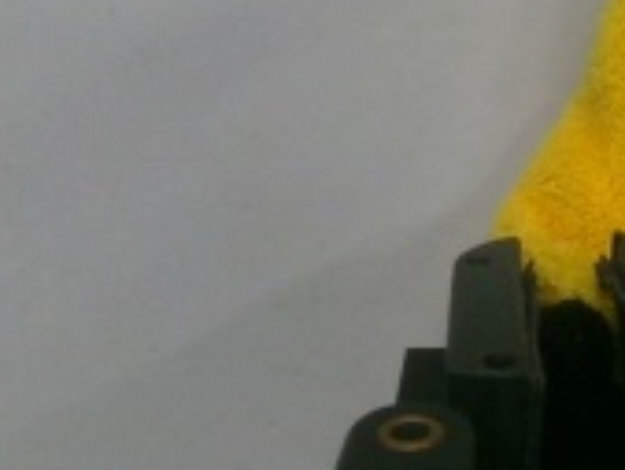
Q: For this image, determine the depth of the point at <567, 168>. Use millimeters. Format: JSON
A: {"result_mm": 116}
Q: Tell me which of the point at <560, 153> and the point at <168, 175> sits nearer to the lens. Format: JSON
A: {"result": "point at <560, 153>"}
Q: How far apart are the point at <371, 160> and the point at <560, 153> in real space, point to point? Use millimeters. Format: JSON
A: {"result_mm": 35}
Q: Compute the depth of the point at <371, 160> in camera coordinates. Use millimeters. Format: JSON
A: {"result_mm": 141}
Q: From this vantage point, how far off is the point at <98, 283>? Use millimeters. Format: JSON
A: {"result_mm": 137}
